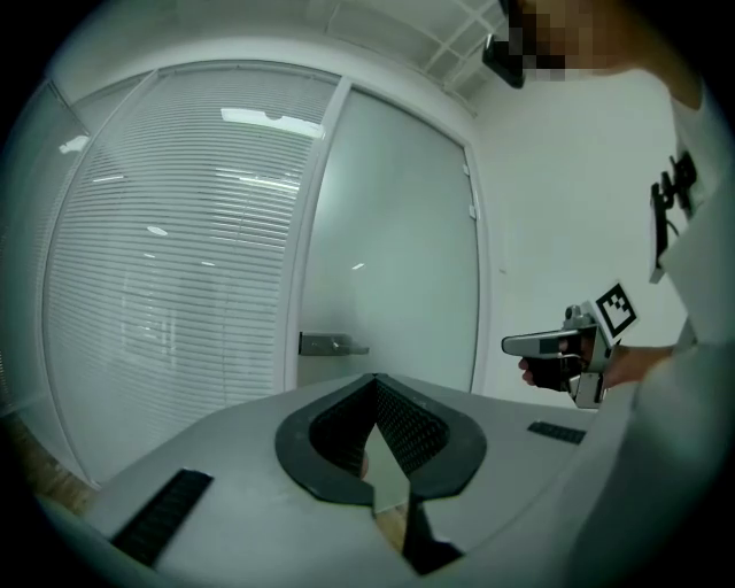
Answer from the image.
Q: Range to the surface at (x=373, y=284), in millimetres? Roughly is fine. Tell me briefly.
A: Depth: 622 millimetres.
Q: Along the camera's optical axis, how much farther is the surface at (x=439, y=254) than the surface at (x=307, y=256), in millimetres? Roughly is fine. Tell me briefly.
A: 233 millimetres more distance.
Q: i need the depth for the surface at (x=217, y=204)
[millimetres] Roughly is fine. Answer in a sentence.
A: I'd estimate 399 millimetres.
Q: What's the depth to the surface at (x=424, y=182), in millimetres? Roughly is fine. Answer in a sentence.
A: The camera is 738 millimetres from the surface at (x=424, y=182).
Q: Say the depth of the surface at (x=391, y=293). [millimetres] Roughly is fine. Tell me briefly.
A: About 649 millimetres.
